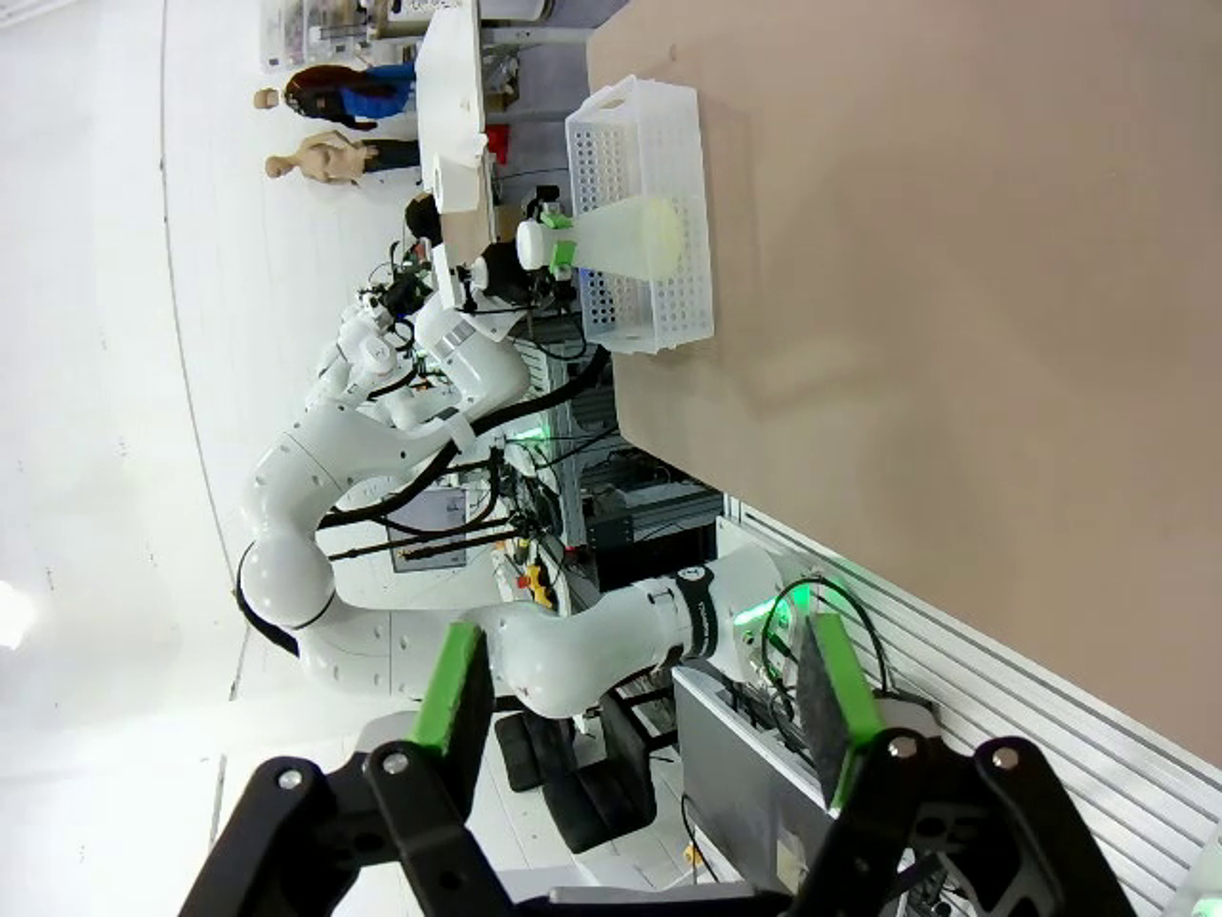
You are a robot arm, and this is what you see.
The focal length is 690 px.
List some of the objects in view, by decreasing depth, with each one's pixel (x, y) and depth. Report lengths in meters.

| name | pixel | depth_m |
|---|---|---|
| white plastic basket | [632, 136] | 0.785 |
| white plastic bottle | [640, 237] | 0.671 |

